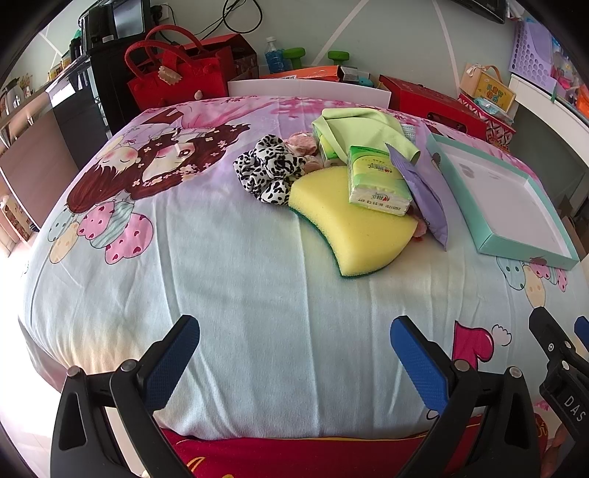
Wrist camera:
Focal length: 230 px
What distance separates pixel 227,428 from the camera? Round it. Write numbers in words. -> Ten centimetres.
Pixel 184,428 or pixel 420,291, farther from camera? -> Pixel 420,291.
Taking 40 centimetres as the threshold, is pixel 111,295 beyond it from the camera? -> No.
Give the depth of pixel 441,300 relative to the camera. Round it. Write numbers in words. -> Fifteen centimetres.
